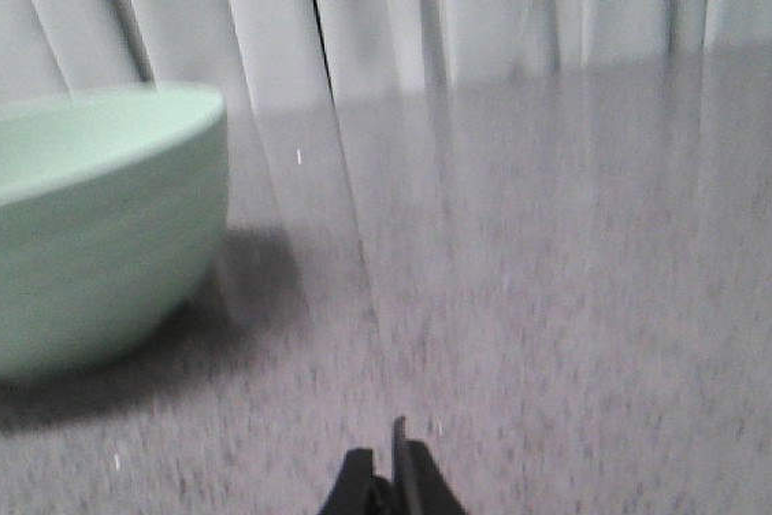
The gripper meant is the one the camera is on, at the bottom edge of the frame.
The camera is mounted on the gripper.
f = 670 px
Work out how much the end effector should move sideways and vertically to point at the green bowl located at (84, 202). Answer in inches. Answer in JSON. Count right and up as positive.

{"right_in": -4, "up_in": 1}

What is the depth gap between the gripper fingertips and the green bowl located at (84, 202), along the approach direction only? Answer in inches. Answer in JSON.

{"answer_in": 5}

